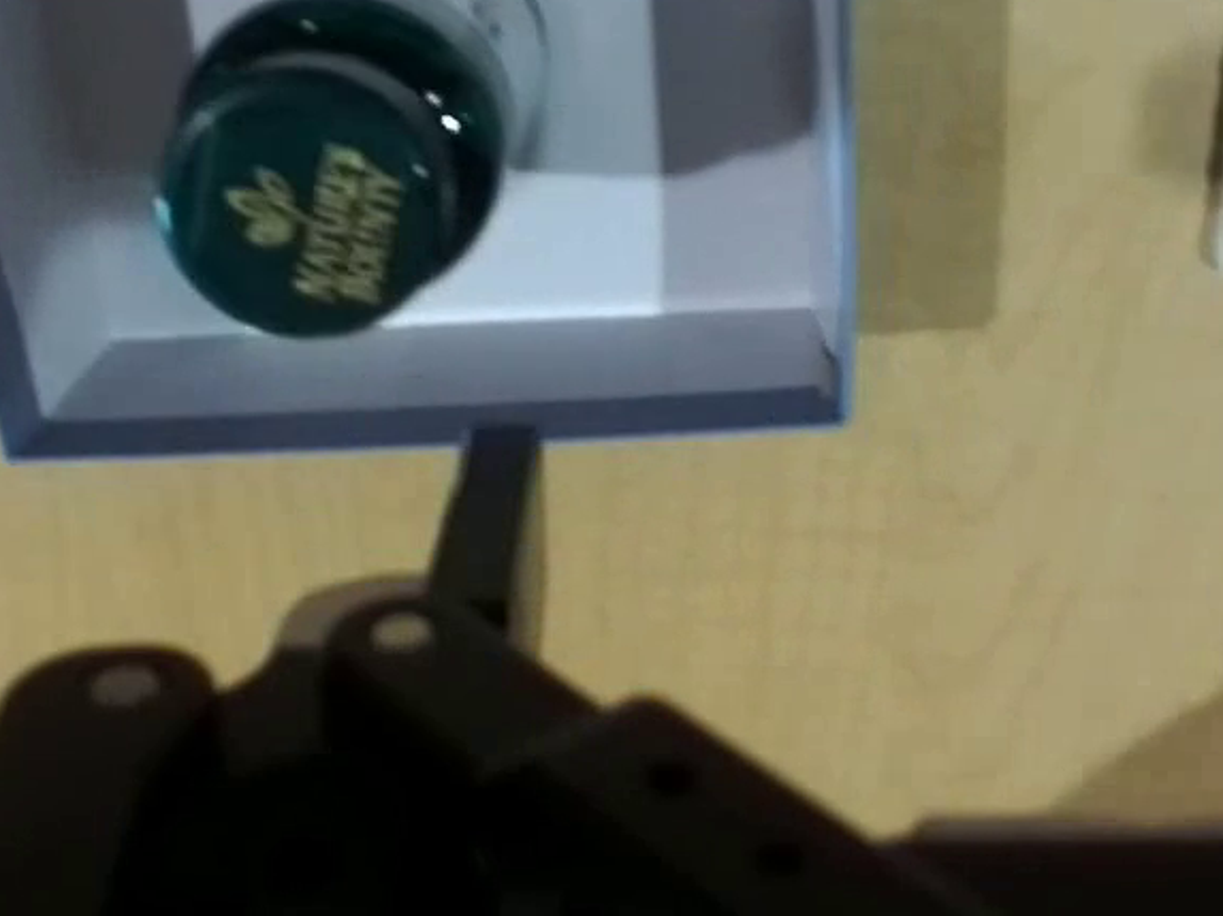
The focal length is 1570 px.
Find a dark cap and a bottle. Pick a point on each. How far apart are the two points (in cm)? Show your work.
Dark cap: pixel (306, 169), depth ≈ 20.8 cm
Bottle: pixel (363, 88), depth ≈ 21.1 cm
Difference across the image ≈ 1.3 cm
Depth difference = 21.1 - 20.8 = 0.3 cm
Straight-line distance = √(difference across the image² + depth difference²) = √(1.3² + 0.3²) = 1.3 cm
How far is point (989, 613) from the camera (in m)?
0.37
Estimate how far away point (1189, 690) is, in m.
0.37
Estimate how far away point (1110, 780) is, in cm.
38.4
